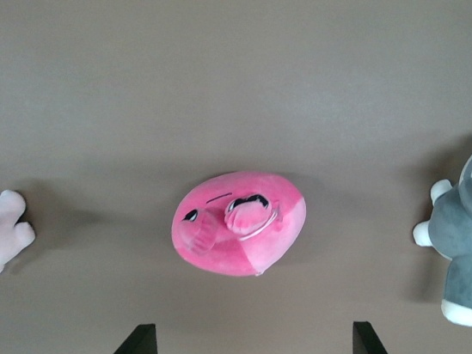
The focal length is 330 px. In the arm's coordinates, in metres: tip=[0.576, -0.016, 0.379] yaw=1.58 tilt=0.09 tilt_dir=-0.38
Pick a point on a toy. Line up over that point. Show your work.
Toy: at (237, 222)
Spot straight below the gripper: (272, 218)
Offset right in the picture ≈ -0.035 m
Offset up in the picture ≈ 0.006 m
Picture right, in the arm's axes = (cos(yaw), sin(yaw)) = (cos(1.58), sin(1.58)) = (-0.009, 1.000)
Picture up, in the arm's axes = (-sin(yaw), cos(yaw)) = (-1.000, -0.009)
Move = offset right * picture right + offset up * picture up = -0.035 * (-0.009, 1.000) + 0.006 * (-1.000, -0.009) = (-0.006, -0.035) m
Goal = tip + move = (0.576, -0.016) + (-0.006, -0.035) = (0.570, -0.051) m
Length of the move = sqrt((-0.006)^2 + (-0.035)^2) = 0.036 m
Lined up to begin with (within 0.02 m)? 0.036 >= 0.02, so no
